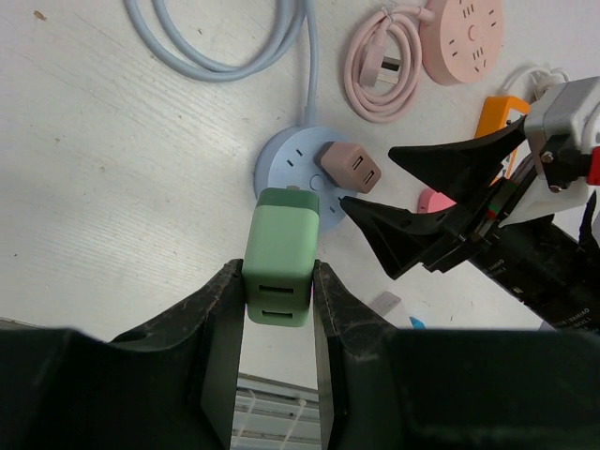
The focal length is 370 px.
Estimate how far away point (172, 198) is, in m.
0.311
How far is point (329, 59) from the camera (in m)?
0.348
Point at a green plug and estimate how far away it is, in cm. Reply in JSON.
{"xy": [279, 257], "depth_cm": 13.3}
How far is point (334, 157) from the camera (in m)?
0.309
